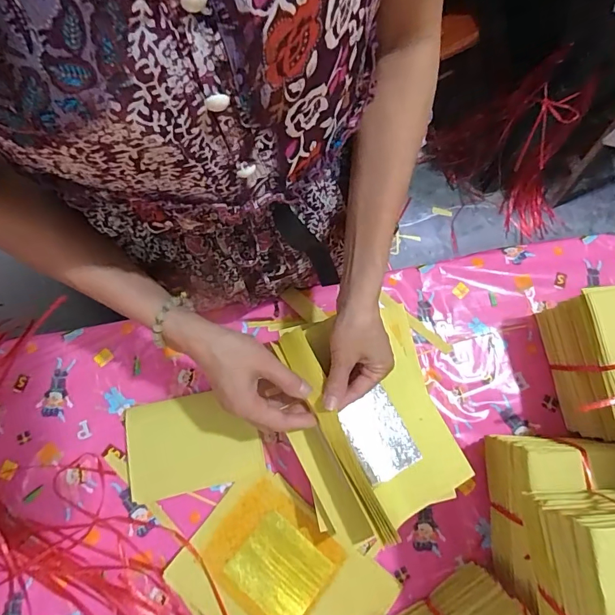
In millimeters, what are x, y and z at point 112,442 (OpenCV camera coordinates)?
(-248, 172, 561)

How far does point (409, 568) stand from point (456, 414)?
0.194 m

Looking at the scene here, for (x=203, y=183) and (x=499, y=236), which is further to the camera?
(x=499, y=236)

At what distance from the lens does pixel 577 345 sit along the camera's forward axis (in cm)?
47.8

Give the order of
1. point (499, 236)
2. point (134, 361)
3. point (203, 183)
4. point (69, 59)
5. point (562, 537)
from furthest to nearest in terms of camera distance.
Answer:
point (499, 236)
point (134, 361)
point (562, 537)
point (203, 183)
point (69, 59)

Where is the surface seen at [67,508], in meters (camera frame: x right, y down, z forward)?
(-0.291, 0.245, 0.538)

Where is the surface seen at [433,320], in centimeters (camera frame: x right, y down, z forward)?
(17.8, 1.7, 58.4)

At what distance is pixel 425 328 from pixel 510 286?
0.454 ft

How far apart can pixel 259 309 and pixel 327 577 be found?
34.1 centimetres

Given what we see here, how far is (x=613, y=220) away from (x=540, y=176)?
0.322 meters

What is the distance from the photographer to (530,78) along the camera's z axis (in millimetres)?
1042

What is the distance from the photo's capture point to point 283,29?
200mm

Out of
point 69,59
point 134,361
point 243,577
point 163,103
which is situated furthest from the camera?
point 134,361

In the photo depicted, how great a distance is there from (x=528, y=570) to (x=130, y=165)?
48.4 cm

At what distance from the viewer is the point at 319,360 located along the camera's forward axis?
17.74 inches

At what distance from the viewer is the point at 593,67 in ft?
3.027

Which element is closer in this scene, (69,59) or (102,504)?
(69,59)

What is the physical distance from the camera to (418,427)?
1.528 feet

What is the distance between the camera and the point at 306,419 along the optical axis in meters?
0.431

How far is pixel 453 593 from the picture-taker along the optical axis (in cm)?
47.5

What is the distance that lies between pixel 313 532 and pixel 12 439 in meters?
0.395

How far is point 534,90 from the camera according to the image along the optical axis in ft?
3.411

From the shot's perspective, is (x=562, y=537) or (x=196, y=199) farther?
(x=562, y=537)
